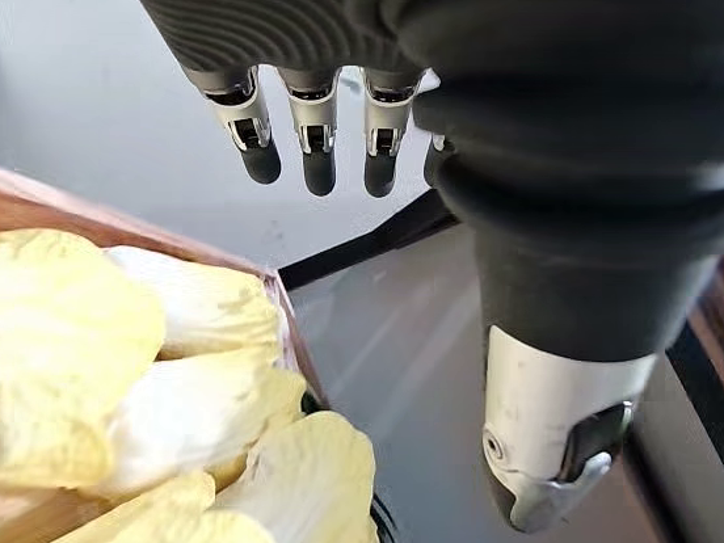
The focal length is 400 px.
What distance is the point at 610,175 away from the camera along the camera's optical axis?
2.02 inches

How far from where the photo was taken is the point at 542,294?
0.206ft

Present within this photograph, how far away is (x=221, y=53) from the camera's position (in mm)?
86

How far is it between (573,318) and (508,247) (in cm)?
1.5

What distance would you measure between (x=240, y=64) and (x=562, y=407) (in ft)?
0.32

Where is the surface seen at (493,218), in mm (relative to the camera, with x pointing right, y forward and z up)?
(20, 61, 8)

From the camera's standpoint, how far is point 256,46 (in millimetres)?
83

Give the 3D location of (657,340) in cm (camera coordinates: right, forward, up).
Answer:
(4.7, 6.2, -1.1)

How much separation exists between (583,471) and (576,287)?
0.04m

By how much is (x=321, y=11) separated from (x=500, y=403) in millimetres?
80

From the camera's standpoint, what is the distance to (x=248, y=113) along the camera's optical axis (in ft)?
0.48

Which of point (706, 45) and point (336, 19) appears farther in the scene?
point (336, 19)

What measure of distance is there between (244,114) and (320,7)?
86mm

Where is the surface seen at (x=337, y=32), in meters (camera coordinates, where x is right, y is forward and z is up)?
(-0.004, 0.075, 0.044)

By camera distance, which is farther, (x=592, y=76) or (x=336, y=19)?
(x=336, y=19)

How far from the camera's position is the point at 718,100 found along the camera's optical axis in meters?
0.05

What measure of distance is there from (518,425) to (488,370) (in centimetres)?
1.2

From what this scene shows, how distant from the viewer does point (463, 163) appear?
65 mm

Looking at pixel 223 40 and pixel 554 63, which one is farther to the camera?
pixel 223 40

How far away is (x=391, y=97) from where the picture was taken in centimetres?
14.9

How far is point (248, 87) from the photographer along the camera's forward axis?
131 millimetres
